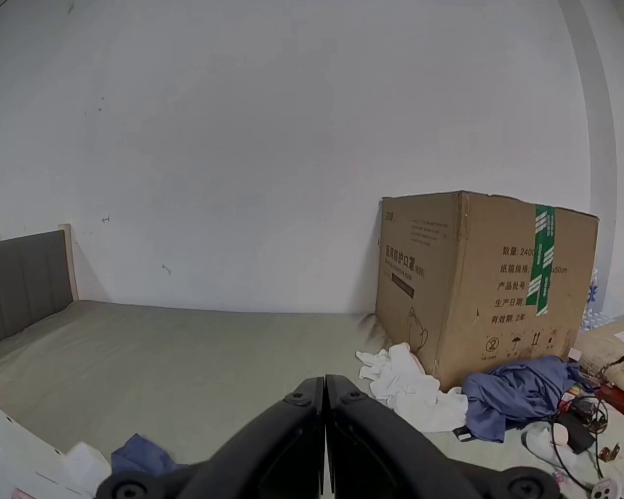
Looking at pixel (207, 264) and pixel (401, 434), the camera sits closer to pixel (401, 434).
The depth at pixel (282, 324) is 40 in.
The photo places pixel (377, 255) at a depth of 45 in.
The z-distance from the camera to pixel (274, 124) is 42 in.
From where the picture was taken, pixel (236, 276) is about 45 in away.
